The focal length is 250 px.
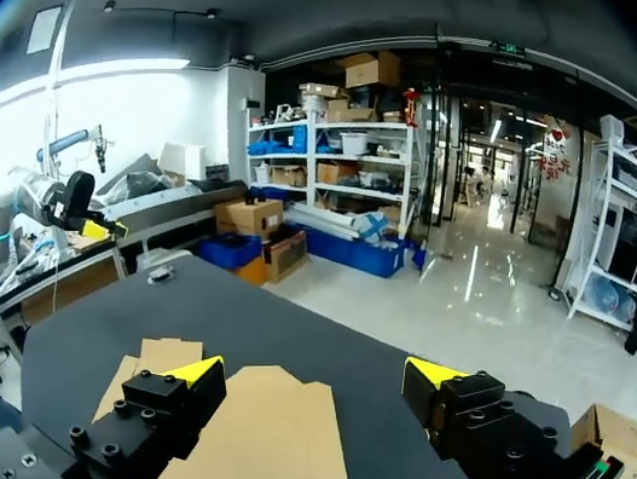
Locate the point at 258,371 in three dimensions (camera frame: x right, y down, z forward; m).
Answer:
(-0.102, 0.222, 0.379)

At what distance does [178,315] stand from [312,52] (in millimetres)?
3605

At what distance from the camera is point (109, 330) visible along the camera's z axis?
42.3 cm

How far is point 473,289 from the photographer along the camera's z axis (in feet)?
6.86

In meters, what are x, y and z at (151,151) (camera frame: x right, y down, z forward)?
(-2.132, -1.198, 2.650)

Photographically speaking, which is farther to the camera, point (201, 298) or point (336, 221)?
point (336, 221)

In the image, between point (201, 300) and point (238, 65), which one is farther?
point (238, 65)

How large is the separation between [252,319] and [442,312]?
1.73 meters

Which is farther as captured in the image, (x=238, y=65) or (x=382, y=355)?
(x=238, y=65)

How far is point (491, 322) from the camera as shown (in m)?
1.60

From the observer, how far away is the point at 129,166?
2364mm

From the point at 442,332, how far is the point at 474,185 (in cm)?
491.1

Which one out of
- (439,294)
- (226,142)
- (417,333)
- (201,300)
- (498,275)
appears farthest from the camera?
(226,142)

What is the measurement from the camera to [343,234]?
250.2 centimetres

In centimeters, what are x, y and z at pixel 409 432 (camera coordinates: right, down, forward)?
(13.3, 26.8, 26.7)

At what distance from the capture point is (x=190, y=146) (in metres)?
2.94

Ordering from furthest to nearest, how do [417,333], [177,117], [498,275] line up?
1. [177,117]
2. [498,275]
3. [417,333]

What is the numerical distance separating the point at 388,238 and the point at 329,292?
34.52 inches

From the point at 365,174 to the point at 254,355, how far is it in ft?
8.51

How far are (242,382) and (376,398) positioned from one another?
0.22 m

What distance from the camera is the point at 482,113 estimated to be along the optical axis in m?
4.26

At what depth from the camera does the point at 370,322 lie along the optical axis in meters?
1.68

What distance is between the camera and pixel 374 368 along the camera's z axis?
39.5 cm
